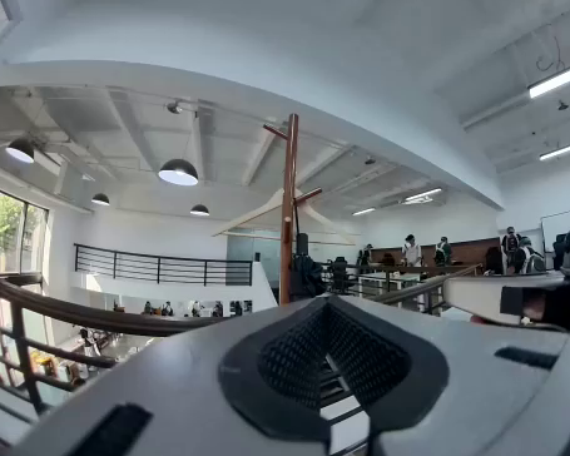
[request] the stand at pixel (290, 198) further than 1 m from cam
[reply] No.
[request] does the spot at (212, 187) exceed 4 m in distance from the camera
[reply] Yes.
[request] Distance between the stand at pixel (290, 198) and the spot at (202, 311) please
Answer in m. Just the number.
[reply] 8.45
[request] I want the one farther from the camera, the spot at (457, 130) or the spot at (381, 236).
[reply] spot at (381, 236)
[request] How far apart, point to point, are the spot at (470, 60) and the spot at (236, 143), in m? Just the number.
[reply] 4.85
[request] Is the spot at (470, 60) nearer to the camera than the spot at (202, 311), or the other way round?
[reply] spot at (470, 60)
